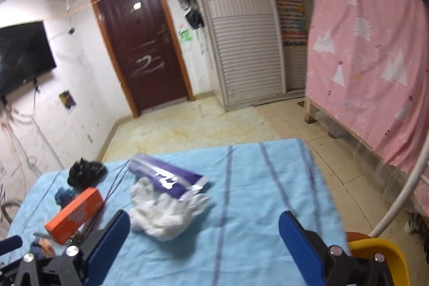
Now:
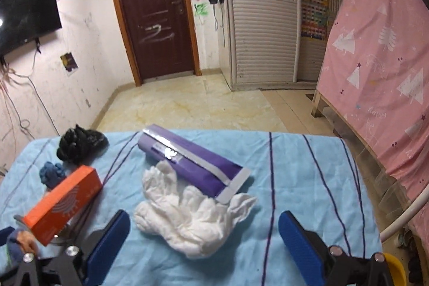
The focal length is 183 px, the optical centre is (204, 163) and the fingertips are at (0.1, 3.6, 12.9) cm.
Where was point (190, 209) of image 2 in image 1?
[161, 208]
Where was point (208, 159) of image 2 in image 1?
[176, 173]
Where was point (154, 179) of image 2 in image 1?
[138, 190]
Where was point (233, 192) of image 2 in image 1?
[193, 193]
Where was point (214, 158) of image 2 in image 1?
[181, 172]
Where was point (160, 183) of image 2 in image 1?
[143, 193]
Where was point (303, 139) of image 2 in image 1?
[258, 146]
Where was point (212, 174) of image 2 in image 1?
[178, 183]
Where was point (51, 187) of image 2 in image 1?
[65, 206]
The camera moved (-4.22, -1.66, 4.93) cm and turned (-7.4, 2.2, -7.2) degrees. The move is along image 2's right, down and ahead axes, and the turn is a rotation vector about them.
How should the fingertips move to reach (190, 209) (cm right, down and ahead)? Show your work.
Match in image 1: (161, 208)
Lens distortion: small
With the camera's turn undone = (161, 208) rotated by (7.4, -2.2, 7.2) degrees = (151, 178)
Disparity in x = 151 − 190 = -39 px
Pixels from centre = 151 − 204 = -53 px
Depth = (focal length × move right − pixels from centre × move ahead) ÷ disparity = (183 × (-4.22) − (-53) × 4.93) ÷ (-39) = (-772.26 − (-261.29)) ÷ (-39) = -510.97 ÷ (-39) = 13.1 cm
Right of the camera = (x − centre x) × depth ÷ focal length = (190 − 204) × 13.1 ÷ 183 = -1.0 cm
Down from the camera = (y − centre y) × depth ÷ focal length = (209 − 163) × 13.1 ÷ 183 = 3.3 cm
Offset = (right, down, depth) − fingertips = (-1.0, 3.3, 13.1) − (0.1, 3.6, 12.9) = (-1.1, -0.3, 0.2) cm
Between the fingers? yes
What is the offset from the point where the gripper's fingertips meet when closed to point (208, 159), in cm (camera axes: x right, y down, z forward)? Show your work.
Match in image 1: (176, 173)
Lens distortion: small
With the camera's turn undone = (176, 173) rotated by (7.4, -2.2, 7.2) degrees = (169, 145)
Disparity in x = 169 − 208 = -39 px
Pixels from centre = 169 − 204 = -35 px
Depth = (focal length × move right − pixels from centre × move ahead) ÷ disparity = (183 × (-4.22) − (-35) × 4.93) ÷ (-39) = (-772.26 − (-172.55)) ÷ (-39) = -599.71 ÷ (-39) = 15.4 cm
Right of the camera = (x − centre x) × depth ÷ focal length = (208 − 204) × 15.4 ÷ 183 = 0.3 cm
Down from the camera = (y − centre y) × depth ÷ focal length = (159 − 163) × 15.4 ÷ 183 = -0.3 cm
Offset = (right, down, depth) − fingertips = (0.3, -0.3, 15.4) − (0.1, 3.6, 12.9) = (0.2, -3.9, 2.5) cm
Between the fingers? no
